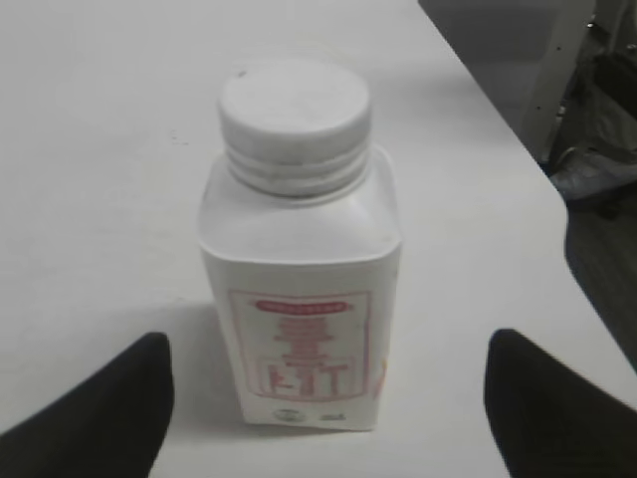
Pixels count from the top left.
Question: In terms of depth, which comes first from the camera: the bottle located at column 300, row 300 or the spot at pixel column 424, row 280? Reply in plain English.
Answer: It looks like the bottle located at column 300, row 300 is nearer.

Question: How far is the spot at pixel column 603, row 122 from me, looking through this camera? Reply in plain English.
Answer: Approximately 105.0 cm.

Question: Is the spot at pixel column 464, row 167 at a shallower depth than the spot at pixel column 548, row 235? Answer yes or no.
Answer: no

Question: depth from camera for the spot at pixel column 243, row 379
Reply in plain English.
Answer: 16.7 cm, roughly.

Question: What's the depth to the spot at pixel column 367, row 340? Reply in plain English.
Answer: It's 15.0 cm away.

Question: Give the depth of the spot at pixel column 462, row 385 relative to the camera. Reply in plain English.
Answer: Roughly 20.5 cm.

